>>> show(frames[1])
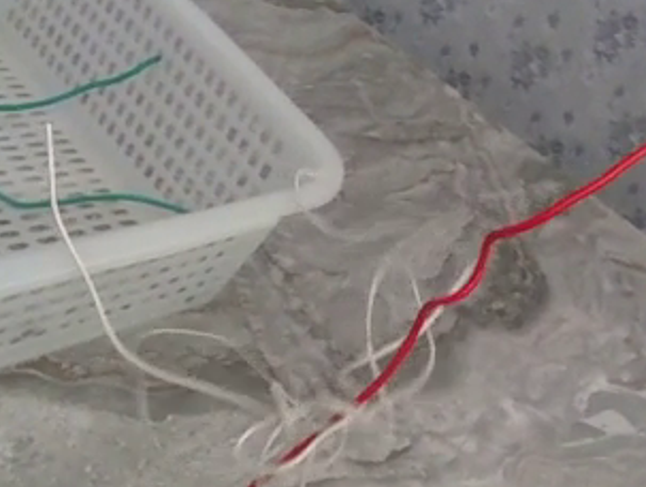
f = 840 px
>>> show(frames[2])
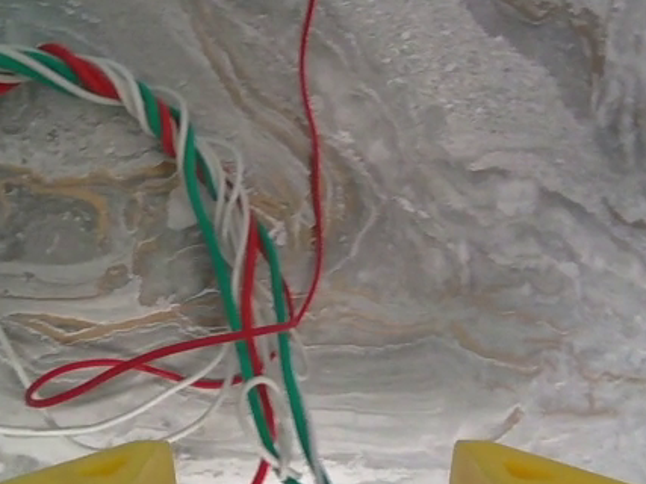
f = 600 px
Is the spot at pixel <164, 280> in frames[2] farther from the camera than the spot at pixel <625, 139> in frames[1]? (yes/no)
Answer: No.
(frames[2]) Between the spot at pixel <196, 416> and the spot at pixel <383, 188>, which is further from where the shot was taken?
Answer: spot at pixel <383, 188>
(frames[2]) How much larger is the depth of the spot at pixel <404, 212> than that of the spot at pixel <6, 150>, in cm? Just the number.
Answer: 6.2
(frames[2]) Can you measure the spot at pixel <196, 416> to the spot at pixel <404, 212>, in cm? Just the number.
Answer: 10.0
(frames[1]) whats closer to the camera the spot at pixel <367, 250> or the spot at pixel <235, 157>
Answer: spot at pixel <235, 157>
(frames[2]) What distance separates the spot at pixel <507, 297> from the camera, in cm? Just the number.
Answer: 23.8
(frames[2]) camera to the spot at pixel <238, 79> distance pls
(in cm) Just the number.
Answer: 18.7
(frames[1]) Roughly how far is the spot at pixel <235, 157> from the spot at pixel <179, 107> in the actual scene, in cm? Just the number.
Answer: 5.1
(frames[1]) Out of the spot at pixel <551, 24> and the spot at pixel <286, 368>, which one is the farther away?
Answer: spot at pixel <551, 24>
